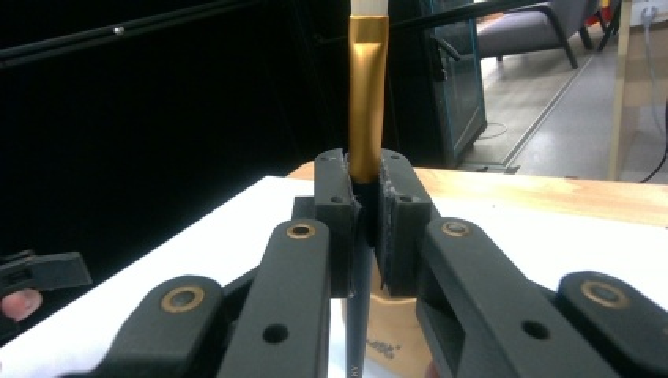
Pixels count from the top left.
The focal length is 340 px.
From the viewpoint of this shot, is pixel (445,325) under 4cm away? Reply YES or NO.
NO
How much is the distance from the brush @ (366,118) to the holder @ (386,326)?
Around 14.6cm.
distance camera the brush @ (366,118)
Roughly 9.5cm from the viewpoint.
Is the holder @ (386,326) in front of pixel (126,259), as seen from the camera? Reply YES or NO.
YES
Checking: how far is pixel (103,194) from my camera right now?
98.1cm.
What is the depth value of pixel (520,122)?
About 216.8cm.
